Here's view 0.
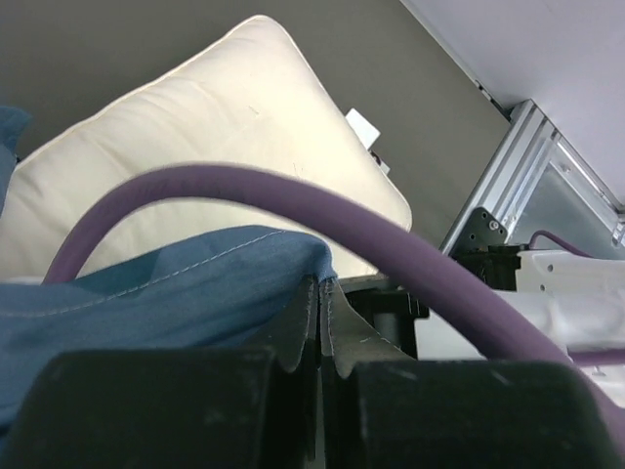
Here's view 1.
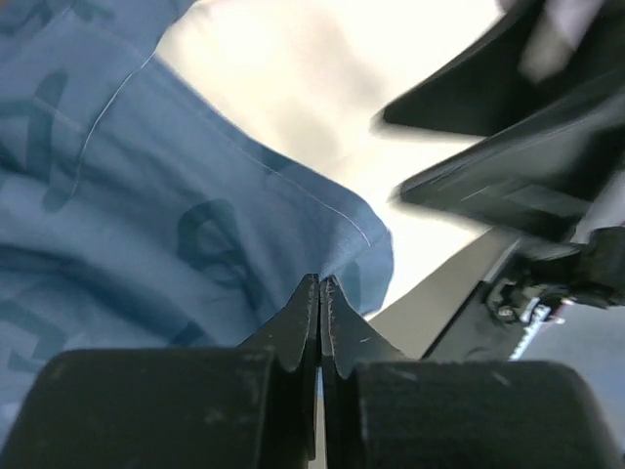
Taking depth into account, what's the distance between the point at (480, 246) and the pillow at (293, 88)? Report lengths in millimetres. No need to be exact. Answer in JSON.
{"answer_mm": 328}
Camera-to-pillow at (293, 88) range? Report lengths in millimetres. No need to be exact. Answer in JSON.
{"answer_mm": 289}
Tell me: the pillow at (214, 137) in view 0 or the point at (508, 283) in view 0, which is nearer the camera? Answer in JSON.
{"answer": "pillow at (214, 137) in view 0"}
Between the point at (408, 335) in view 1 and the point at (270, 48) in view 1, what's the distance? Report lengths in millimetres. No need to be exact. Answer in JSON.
{"answer_mm": 338}
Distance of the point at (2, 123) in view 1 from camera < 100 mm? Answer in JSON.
{"answer": false}
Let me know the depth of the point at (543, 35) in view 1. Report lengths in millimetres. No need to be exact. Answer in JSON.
{"answer_mm": 198}
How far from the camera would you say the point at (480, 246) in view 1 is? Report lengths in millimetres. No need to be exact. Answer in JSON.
{"answer_mm": 488}
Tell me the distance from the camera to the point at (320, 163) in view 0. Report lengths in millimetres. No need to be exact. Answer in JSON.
{"answer_mm": 398}
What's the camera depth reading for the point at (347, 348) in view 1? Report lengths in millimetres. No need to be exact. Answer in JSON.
{"answer_mm": 78}
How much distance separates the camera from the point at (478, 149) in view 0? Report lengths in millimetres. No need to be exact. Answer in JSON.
{"answer_mm": 582}
